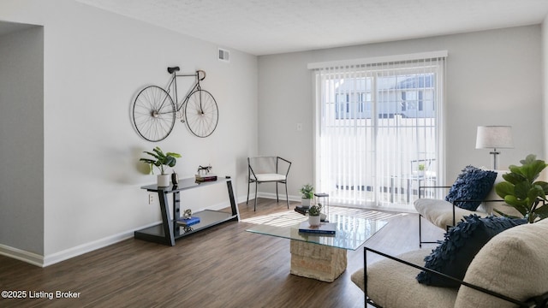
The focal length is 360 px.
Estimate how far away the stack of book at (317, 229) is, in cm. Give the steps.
Opposite edges: (298, 227), (336, 228)
Actual span ≈ 30.4 cm
Span in the image = √((336 − 298)² + (228 − 227)²) = 38 px
Depth = focal length × actual span ÷ span in the image = 360 × 30.4 ÷ 38 = 288.0 cm
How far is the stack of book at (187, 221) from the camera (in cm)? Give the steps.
Opposite edges: (176, 223), (200, 220)
Actual span ≈ 26.8 cm
Span in the image = √((200 − 176)² + (223 − 220)²) = 24 px
Depth = focal length × actual span ÷ span in the image = 360 × 26.8 ÷ 24 = 402.0 cm
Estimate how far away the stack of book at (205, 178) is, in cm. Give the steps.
Opposite edges: (195, 178), (217, 178)
Actual span ≈ 25.9 cm
Span in the image = 217 − 195 = 22 px
Depth = focal length × actual span ÷ span in the image = 360 × 25.9 ÷ 22 = 423.8 cm
